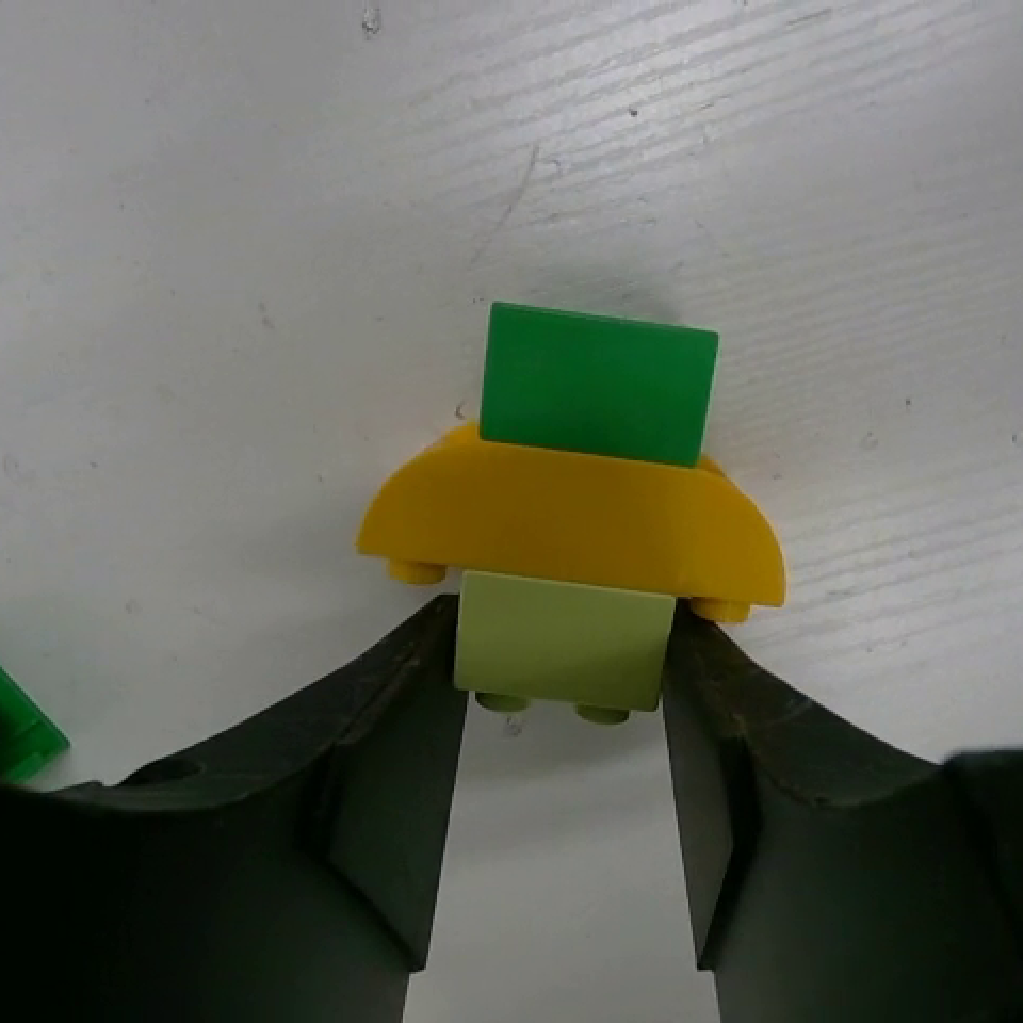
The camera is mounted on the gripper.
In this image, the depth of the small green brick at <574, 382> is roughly 12 centimetres.
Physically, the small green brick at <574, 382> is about 3 centimetres in length.
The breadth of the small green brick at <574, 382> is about 2 centimetres.
